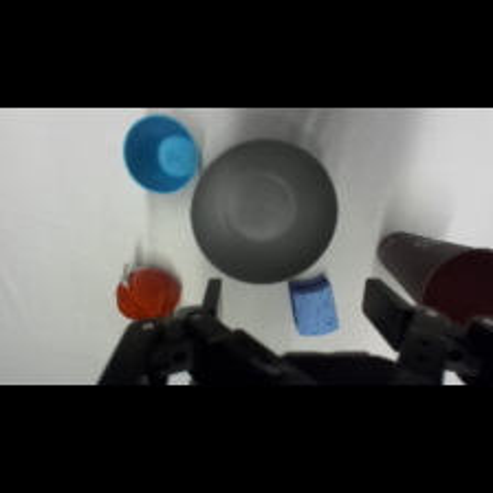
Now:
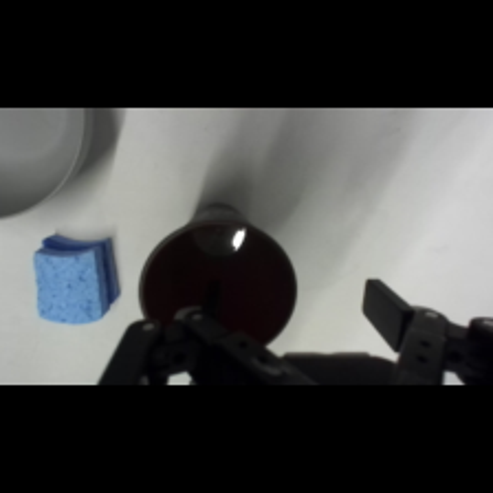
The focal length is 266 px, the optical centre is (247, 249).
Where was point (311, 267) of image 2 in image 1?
hidden
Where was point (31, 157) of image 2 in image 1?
[275, 236]
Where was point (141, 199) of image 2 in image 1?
[341, 244]
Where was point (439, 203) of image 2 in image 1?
out of view
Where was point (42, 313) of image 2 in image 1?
[301, 332]
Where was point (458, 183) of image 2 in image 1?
out of view
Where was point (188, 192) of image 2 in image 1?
[372, 231]
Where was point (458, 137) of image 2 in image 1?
out of view
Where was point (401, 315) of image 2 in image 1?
on the gripper
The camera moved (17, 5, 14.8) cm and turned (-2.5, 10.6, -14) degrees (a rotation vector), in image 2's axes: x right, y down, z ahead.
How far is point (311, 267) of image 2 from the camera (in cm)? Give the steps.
Same point in image 1: hidden, so can't triangulate
Estimated depth ≈ 30.5 cm
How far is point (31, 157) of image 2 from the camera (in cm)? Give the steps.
Same point in image 1: (275, 236)
Lens distortion: small
Without the rotation = (275, 236) rotated by (2.5, -10.6, 14) degrees = (230, 226)
Shift in x = 230 - 31 = 199 px
Pixels from centre = 230 - 247 = -17 px
Depth = (focal length × move right - pixels from centre × move ahead) / shift = (266 × 17 - (-17) × 14.8) / 199 = (4522 - (-251.6)) / 199 = 4773.6 / 199 = 24.0 cm
